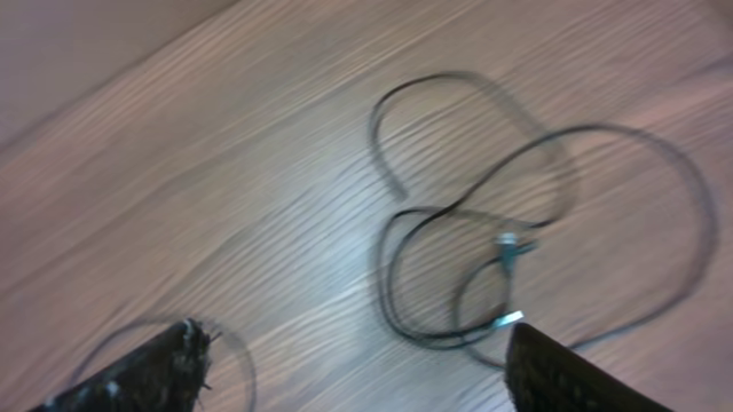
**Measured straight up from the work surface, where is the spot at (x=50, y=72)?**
0.051 m

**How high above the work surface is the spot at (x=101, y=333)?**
0.000 m

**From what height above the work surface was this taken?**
0.429 m

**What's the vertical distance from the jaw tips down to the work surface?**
0.332 m

